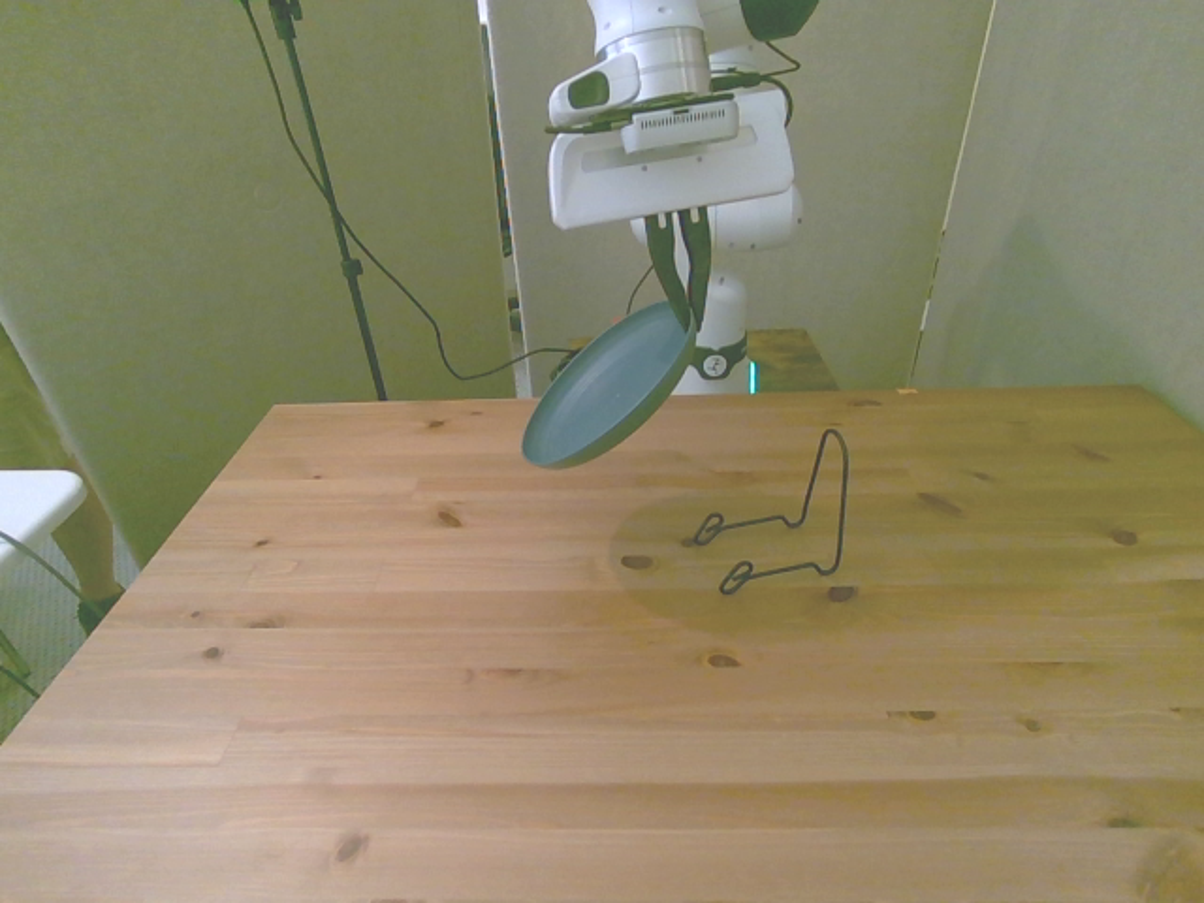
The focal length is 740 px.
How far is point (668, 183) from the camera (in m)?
0.587
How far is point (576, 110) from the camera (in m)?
0.557
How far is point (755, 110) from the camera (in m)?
0.581
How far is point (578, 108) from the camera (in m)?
0.556
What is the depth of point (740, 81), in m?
0.589
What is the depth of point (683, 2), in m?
0.544
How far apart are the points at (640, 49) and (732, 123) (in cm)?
9.3
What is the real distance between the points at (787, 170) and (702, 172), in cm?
7.0
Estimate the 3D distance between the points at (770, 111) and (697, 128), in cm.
5.9
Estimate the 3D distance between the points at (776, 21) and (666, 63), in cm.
12.6
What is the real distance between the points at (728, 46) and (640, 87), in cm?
14.2
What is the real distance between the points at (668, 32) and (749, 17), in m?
0.105
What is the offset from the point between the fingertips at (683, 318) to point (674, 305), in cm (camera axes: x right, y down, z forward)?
-0.9, -0.8, -1.4
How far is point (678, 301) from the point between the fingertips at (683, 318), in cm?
2.0
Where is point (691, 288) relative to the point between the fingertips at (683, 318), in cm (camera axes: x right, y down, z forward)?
0.4, -2.2, -1.6
